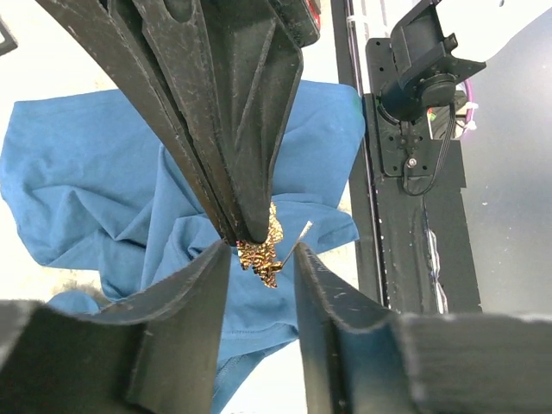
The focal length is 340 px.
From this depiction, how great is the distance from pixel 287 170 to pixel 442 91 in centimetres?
18.5

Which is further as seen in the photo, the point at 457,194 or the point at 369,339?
the point at 457,194

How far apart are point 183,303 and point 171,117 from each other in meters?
0.056

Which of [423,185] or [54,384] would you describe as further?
[423,185]

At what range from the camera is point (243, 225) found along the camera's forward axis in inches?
4.60

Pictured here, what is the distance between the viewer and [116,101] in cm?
41.9

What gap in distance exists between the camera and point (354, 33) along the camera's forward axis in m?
0.475

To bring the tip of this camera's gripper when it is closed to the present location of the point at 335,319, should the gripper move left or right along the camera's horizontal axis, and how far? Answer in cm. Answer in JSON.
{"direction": "right", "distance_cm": 1.8}

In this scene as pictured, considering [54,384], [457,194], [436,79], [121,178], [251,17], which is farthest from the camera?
[457,194]

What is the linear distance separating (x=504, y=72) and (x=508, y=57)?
28mm

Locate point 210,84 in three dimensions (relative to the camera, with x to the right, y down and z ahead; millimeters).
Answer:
(-18, -35, 94)

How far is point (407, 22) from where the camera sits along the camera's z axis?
0.331m

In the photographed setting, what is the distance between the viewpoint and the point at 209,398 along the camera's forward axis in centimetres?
10.6

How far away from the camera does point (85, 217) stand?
37.8 centimetres

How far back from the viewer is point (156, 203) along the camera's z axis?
0.319 metres

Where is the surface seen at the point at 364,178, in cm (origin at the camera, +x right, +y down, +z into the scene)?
(11.6, -3.9, 43.7)

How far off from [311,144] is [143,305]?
14.51 inches

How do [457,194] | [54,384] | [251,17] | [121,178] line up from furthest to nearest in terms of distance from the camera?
1. [457,194]
2. [121,178]
3. [251,17]
4. [54,384]

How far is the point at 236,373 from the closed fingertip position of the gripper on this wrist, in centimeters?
23.5

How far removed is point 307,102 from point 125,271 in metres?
0.301

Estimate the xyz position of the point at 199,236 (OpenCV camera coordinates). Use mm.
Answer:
(-65, 24, 293)

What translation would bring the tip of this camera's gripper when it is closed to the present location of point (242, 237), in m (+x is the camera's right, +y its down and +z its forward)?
(-0.005, -0.008, -0.031)

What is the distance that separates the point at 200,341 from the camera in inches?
3.65

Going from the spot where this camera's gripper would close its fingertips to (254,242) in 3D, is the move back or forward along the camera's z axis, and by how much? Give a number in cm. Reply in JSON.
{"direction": "back", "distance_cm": 2.8}

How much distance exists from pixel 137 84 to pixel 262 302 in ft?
0.758

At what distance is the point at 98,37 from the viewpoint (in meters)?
0.092

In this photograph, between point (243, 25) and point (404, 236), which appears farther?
point (404, 236)
